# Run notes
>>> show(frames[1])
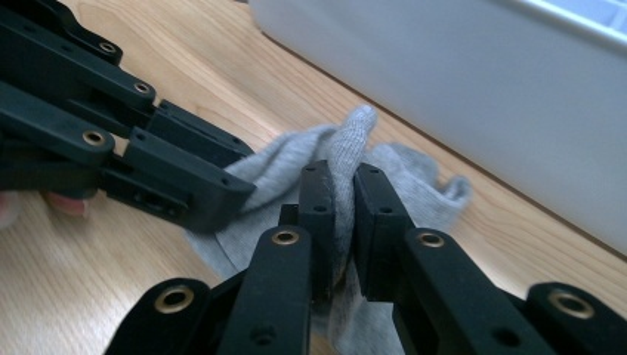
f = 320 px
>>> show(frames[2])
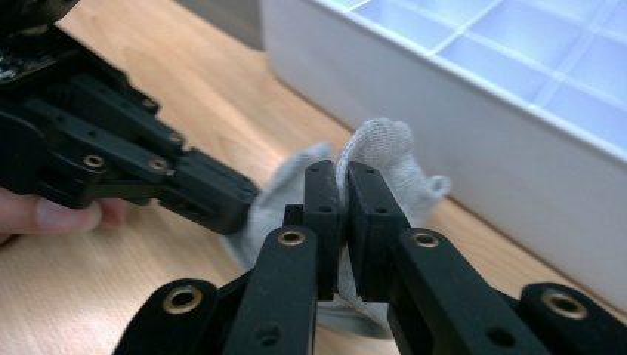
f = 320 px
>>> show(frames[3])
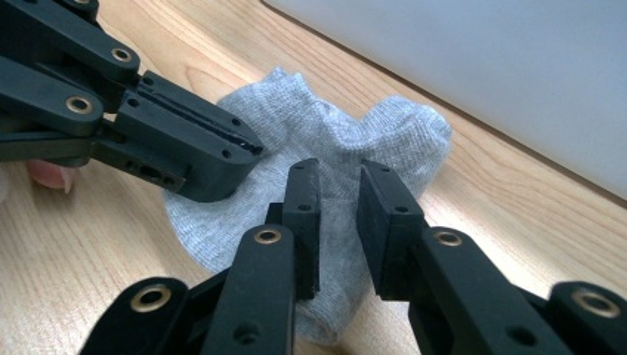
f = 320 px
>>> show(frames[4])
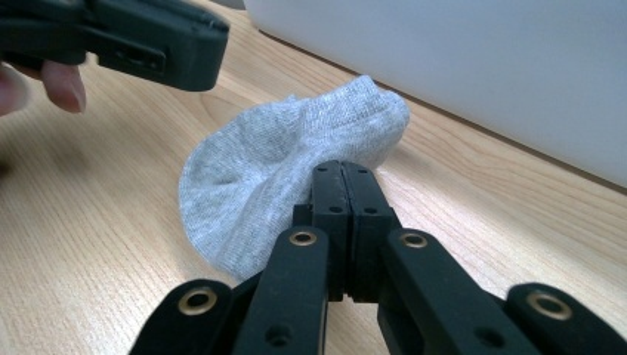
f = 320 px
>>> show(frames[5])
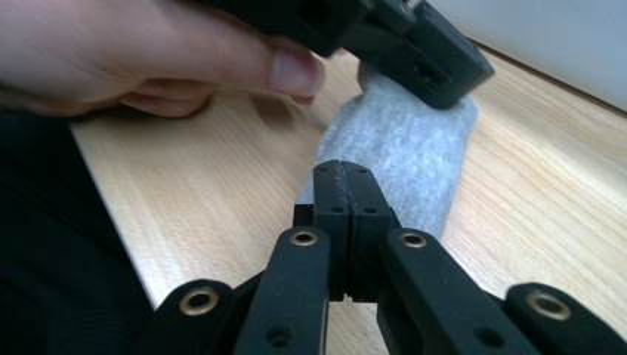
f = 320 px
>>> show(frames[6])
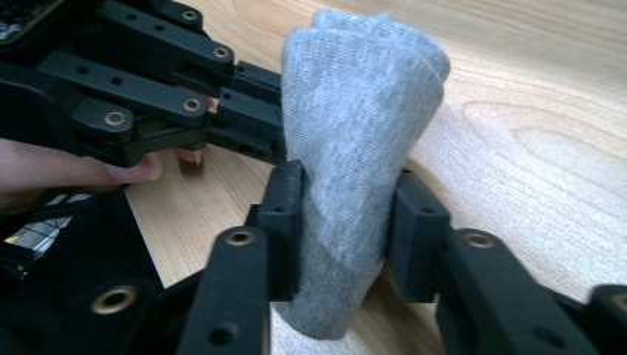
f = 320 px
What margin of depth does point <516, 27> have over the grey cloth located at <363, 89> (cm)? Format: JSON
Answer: {"result_cm": 5.7}
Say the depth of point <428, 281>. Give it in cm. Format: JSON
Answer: {"result_cm": 7.2}
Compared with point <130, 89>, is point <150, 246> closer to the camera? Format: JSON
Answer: {"result": false}
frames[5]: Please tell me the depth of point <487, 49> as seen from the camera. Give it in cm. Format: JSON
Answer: {"result_cm": 18.9}
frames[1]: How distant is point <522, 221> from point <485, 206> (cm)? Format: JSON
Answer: {"result_cm": 1.7}
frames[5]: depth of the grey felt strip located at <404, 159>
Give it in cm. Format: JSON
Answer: {"result_cm": 10.1}
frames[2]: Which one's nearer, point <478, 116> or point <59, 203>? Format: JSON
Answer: {"result": "point <59, 203>"}
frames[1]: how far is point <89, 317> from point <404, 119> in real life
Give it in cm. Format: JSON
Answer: {"result_cm": 16.2}
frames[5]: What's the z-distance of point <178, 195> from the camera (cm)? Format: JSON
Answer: {"result_cm": 13.1}
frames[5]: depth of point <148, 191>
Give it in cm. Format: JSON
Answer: {"result_cm": 13.2}
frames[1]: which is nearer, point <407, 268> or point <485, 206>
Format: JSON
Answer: {"result": "point <407, 268>"}
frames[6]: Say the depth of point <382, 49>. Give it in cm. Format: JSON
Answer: {"result_cm": 7.7}
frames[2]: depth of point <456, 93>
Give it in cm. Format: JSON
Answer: {"result_cm": 14.7}
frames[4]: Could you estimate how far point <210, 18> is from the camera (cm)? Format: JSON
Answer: {"result_cm": 11.9}
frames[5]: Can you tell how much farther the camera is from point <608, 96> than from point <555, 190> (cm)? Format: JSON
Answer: {"result_cm": 2.3}
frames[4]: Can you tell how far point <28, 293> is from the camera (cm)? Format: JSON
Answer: {"result_cm": 12.7}
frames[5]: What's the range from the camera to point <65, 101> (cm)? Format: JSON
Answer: {"result_cm": 11.7}
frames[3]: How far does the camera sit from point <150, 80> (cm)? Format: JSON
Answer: {"result_cm": 9.4}
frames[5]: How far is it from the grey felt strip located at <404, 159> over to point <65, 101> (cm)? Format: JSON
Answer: {"result_cm": 12.3}
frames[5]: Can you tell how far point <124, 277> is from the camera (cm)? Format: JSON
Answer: {"result_cm": 19.2}
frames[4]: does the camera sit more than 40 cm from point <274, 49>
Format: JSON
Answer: {"result": false}
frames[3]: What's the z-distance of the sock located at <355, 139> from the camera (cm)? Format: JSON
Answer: {"result_cm": 9.5}
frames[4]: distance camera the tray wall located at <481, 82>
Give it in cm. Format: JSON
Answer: {"result_cm": 14.0}
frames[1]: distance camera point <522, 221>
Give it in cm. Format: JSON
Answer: {"result_cm": 14.7}
